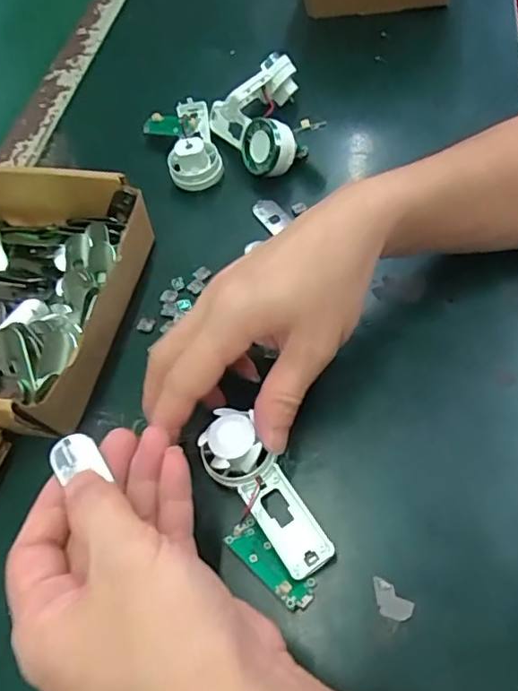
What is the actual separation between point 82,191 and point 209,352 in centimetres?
19.3

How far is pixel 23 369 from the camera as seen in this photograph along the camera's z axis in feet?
1.06

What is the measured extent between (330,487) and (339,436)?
29mm

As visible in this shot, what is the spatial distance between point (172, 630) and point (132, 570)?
0.02 meters

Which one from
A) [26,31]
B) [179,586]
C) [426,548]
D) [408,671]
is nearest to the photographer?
[179,586]

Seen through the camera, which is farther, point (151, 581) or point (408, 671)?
point (408, 671)

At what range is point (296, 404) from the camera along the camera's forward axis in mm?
276

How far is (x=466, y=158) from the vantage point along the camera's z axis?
0.30 metres

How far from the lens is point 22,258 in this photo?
406 millimetres

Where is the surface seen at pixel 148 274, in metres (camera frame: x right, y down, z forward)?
(-0.075, -0.049, 0.390)

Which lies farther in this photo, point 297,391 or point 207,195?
point 207,195

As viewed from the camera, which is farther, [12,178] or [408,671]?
[12,178]

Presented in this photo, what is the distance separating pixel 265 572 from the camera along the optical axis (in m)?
0.27

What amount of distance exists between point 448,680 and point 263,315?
18.9 centimetres

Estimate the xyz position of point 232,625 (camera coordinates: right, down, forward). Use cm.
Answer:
(-0.8, 9.4, 18.4)

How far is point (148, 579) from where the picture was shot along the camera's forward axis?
185 millimetres

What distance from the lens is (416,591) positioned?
0.27 m

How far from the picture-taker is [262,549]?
27.7cm

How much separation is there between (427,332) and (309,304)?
116mm

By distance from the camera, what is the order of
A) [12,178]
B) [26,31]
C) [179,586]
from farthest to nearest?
[26,31] > [12,178] > [179,586]

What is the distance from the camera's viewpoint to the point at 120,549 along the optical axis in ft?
0.64

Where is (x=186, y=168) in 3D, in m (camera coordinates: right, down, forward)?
(-0.052, -0.131, 0.416)

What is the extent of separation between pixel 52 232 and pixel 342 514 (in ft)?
0.92
